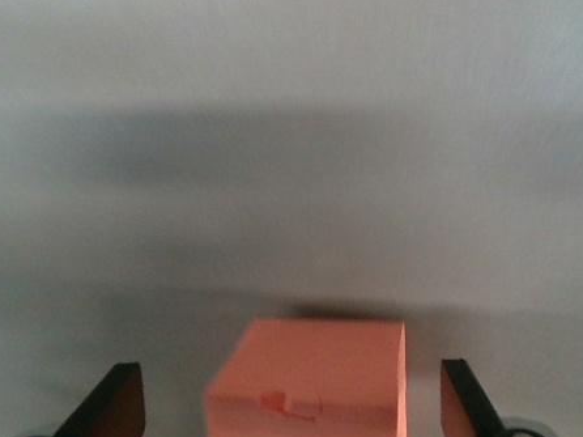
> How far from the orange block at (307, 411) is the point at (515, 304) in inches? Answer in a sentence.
Taking depth into account, the point at (515, 304) and the orange block at (307, 411) are 3.7 inches apart.
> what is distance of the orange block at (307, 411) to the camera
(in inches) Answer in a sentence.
From the lens, the orange block at (307, 411) is about 5.7 inches away.
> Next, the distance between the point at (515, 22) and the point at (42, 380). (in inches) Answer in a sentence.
The direct distance between the point at (515, 22) and the point at (42, 380) works out to 10.3 inches.
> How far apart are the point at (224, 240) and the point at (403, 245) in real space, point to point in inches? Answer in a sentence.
The 3D distance between the point at (224, 240) and the point at (403, 245) comes to 2.9 inches.
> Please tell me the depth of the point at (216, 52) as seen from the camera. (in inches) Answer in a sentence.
Relative to the camera, the point at (216, 52) sits at a depth of 7.7 inches.
